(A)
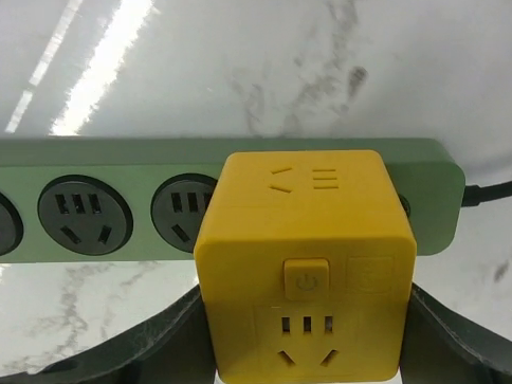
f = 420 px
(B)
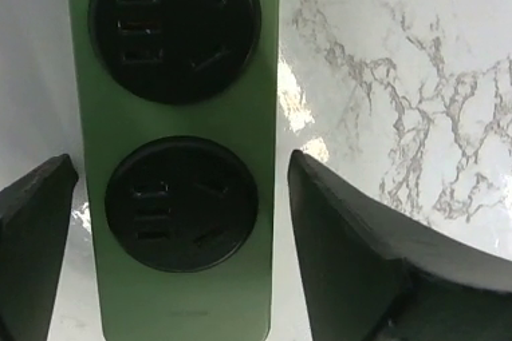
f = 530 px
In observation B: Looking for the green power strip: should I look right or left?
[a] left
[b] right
[a] left
